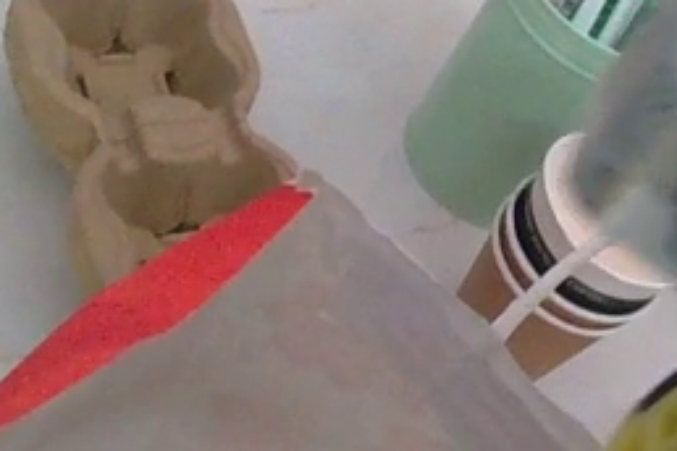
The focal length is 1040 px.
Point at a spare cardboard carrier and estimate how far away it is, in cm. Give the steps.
Position in the image: (145, 127)
Edges: (36, 137), (256, 59)
Apparent size = sqrt((256 - 36)^2 + (137 - 59)^2) = 233 px
True size: about 10.9 cm
Depth = focal length * true size / apparent size = 1040 * 10.9 / 233 = 48.7 cm
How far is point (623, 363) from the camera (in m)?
0.62
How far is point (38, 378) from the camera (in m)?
0.20
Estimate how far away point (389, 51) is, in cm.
66.6
